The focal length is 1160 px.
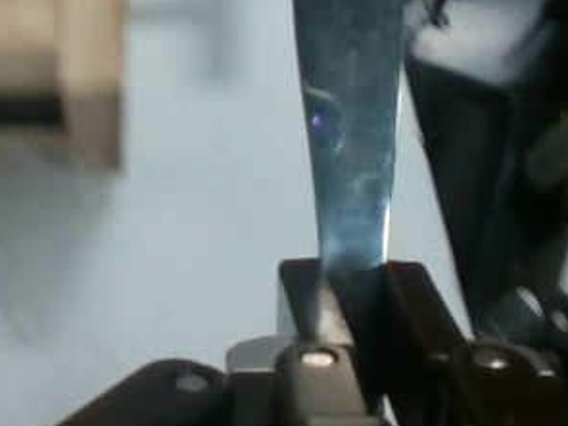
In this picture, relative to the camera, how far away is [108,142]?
1.125ft

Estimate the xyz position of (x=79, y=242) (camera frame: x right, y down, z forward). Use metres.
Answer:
(-0.068, 0.010, 0.384)

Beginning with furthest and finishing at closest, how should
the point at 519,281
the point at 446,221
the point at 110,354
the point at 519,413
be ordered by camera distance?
the point at 446,221 > the point at 519,281 > the point at 110,354 > the point at 519,413

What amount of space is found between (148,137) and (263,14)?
0.062 m

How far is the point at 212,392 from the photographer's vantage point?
134mm

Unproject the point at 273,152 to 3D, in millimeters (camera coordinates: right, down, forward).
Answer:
(-3, -21, 400)

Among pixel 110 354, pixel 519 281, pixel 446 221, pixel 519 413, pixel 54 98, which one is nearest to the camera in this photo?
pixel 519 413

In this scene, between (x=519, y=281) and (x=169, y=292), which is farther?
(x=519, y=281)

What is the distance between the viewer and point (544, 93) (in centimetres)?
81.7

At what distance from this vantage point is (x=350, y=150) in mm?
178

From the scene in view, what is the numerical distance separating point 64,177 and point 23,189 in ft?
0.046

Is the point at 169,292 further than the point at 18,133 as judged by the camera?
Yes

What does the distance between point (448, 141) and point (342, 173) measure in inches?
24.87

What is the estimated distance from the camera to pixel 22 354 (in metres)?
0.374

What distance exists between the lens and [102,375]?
0.376 meters

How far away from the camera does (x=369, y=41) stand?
0.173 meters

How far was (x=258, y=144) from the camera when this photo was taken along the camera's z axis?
0.399m

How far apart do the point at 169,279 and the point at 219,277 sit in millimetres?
17

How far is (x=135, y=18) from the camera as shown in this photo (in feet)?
1.328

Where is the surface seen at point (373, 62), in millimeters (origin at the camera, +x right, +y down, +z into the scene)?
(13, -23, 175)

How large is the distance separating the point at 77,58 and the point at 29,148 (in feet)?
0.339

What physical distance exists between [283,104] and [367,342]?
0.231m

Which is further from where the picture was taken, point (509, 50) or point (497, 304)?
point (509, 50)
